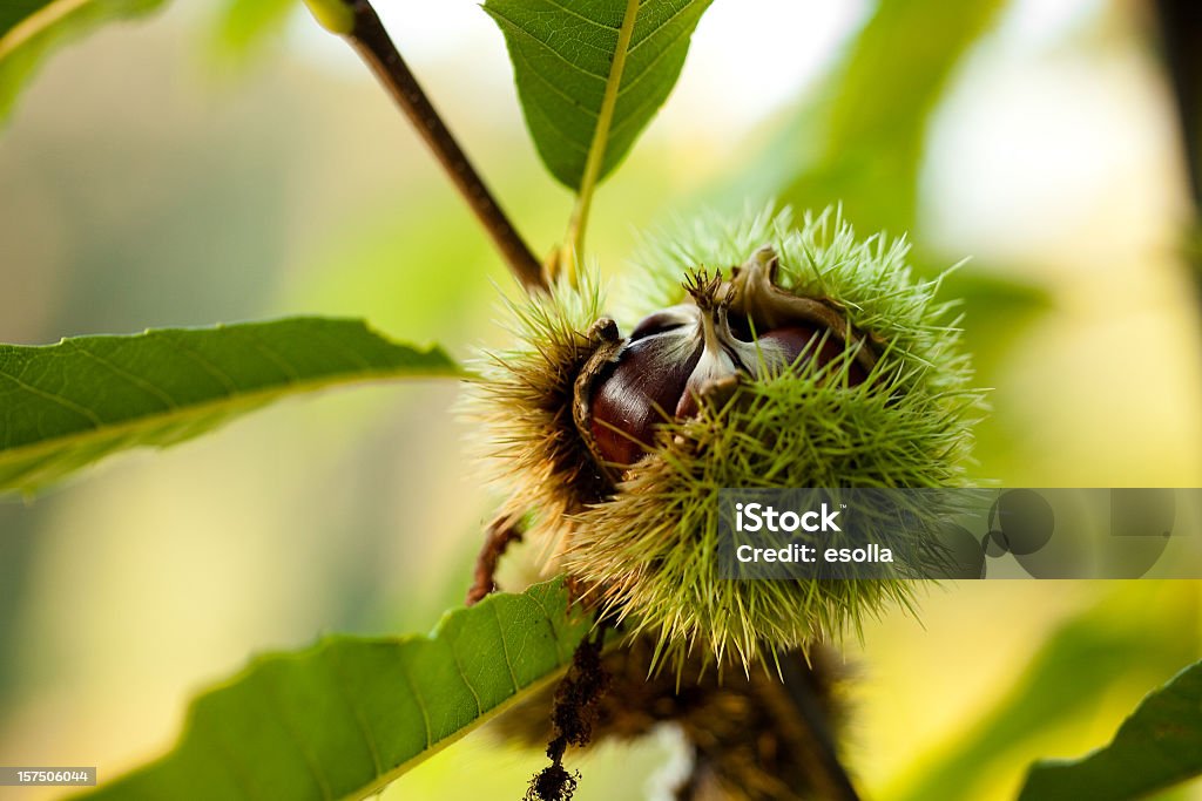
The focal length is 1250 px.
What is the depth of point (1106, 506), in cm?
22.9
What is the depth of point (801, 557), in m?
0.17
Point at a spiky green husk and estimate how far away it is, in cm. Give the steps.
Pixel: (744, 438)
Edges: (564, 552), (950, 307)
Size in the image = sqrt((950 - 564)^2 + (552 - 307)^2) = 457 px
Actual size ≈ 6.6 cm
Depth = focal length * actual size / size in the image = 1250 * 6.6 / 457 = 18.1 cm
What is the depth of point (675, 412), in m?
0.18
